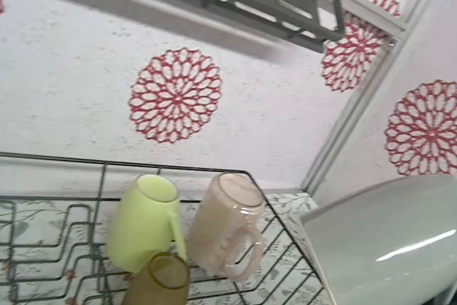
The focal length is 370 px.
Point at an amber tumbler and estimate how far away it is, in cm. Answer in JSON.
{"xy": [154, 299], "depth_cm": 40.1}
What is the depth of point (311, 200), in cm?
93.5
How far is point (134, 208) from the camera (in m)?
0.458
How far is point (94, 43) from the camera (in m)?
0.509
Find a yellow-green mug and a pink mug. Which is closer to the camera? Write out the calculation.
Yellow-green mug: pixel (144, 222), depth ≈ 45.6 cm
Pink mug: pixel (226, 222), depth ≈ 50.9 cm
Compare the depths: 45.6 < 50.9
Closer to the camera: yellow-green mug
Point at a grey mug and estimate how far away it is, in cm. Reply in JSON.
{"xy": [393, 251], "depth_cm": 21.2}
